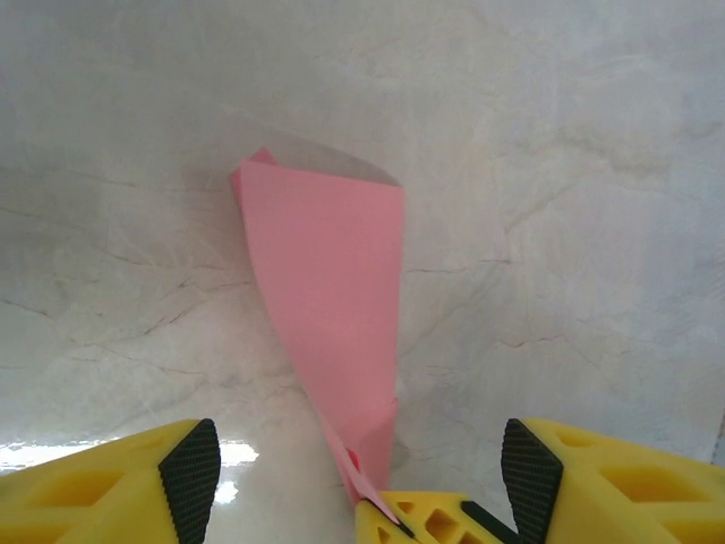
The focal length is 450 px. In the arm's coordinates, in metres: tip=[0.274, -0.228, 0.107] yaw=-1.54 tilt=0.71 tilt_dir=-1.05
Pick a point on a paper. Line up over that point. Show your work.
Paper: at (323, 232)
Where the gripper would land: (215, 347)
Offset right in the picture ≈ 0.044 m
Offset up in the picture ≈ 0.039 m
Picture right, in the arm's axes = (cos(yaw), sin(yaw)) = (cos(-1.54), sin(-1.54)) = (0.031, -1.000)
Picture up, in the arm's axes = (-sin(yaw), cos(yaw)) = (1.000, 0.031)
Move = offset right × picture right + offset up × picture up = 0.044 × (0.031, -1.000) + 0.039 × (1.000, 0.031) = (0.040, -0.043) m
New position = tip + move = (0.274, -0.228) + (0.040, -0.043) = (0.314, -0.271) m
Length of the move = √(0.040² + (-0.043)²) = 0.059 m
Lined up before the move (within 0.02 m)? 0.059 ≥ 0.02, so no
